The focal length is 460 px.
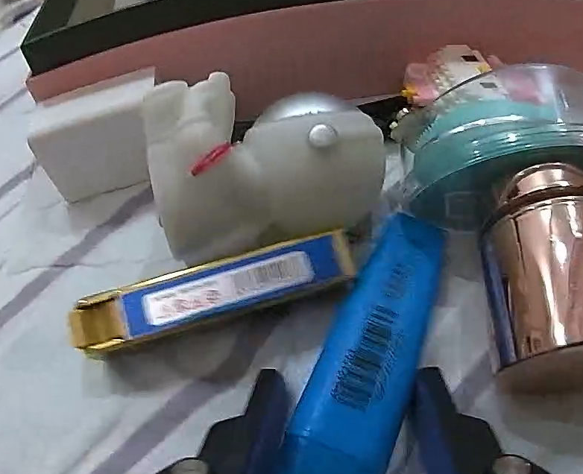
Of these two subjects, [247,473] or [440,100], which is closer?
[247,473]

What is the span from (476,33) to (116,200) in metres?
0.152

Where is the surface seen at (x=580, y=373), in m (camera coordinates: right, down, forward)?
(0.071, 0.033, 0.094)

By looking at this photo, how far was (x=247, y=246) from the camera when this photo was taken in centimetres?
12.6

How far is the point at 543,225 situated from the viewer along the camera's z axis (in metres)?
0.098

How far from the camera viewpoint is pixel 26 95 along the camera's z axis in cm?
21.0

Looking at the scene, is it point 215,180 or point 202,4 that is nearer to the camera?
point 215,180

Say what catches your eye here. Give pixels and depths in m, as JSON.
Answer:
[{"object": "blue case", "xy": [356, 408], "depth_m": 0.100}]

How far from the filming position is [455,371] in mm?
115

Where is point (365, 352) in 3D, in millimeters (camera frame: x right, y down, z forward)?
(18, 28, 108)

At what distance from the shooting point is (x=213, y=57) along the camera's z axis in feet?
0.500

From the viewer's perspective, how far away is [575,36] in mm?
164

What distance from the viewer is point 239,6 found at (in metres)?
0.140

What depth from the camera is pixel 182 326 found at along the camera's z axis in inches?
4.54

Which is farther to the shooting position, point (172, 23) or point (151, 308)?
point (172, 23)

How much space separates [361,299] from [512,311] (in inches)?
1.55

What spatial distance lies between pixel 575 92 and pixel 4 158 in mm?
228

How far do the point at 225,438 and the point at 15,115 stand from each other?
0.201 m
